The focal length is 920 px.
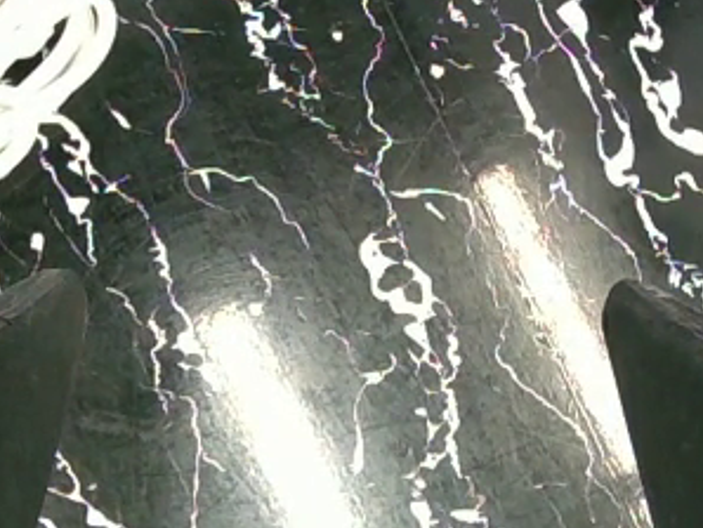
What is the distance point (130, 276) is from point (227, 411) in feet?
0.217

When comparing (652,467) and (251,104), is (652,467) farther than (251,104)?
No

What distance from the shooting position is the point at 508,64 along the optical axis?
0.428 metres

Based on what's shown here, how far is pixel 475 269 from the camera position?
0.412m

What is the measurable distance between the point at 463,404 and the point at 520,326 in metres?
0.044

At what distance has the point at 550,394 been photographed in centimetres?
41.6

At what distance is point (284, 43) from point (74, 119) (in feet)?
0.312

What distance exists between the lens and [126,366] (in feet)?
1.198

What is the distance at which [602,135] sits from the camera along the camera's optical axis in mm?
438

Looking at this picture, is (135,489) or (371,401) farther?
(371,401)

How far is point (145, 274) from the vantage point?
1.216 ft

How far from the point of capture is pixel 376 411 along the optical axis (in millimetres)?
392

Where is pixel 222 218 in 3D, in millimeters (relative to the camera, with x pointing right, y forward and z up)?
(-53, 382, 19)

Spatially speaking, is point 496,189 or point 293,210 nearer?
point 293,210

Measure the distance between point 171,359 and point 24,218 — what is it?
80 mm

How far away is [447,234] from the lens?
41.0cm

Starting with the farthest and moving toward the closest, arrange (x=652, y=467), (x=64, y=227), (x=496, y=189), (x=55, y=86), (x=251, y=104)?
(x=496, y=189), (x=251, y=104), (x=64, y=227), (x=55, y=86), (x=652, y=467)

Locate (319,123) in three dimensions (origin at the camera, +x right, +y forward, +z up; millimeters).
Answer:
(-14, 398, 61)

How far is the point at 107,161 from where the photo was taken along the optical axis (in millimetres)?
370

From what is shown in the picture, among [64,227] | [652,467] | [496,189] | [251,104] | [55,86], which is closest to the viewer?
[652,467]

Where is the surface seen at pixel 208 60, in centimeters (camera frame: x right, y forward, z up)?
(-6.1, 38.6, 8.7)

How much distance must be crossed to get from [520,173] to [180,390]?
0.180 meters

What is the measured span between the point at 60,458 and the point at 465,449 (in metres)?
0.166
